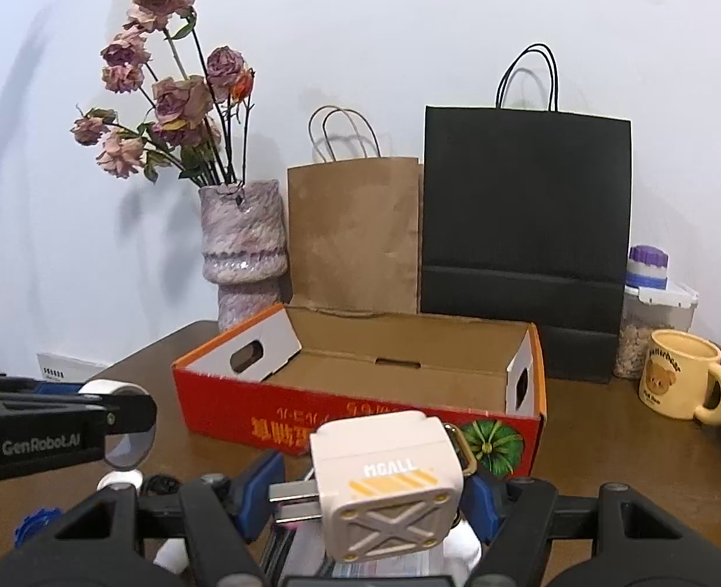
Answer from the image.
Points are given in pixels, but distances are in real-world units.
spatial distance the spot at (332, 134) to the spot at (415, 29) ... 8.4 in.
the spot at (626, 403) z distance from camera ... 16.7 in.
the spot at (415, 29) camera depth ... 22.4 in.
the spot at (648, 416) camera depth ... 15.4 in.
the spot at (553, 468) camera range ... 12.8 in.
depth excess of the spot at (332, 134) over the spot at (189, 524) ... 23.0 in.
the spot at (626, 403) / the spot at (553, 468) distance ... 7.0 in.
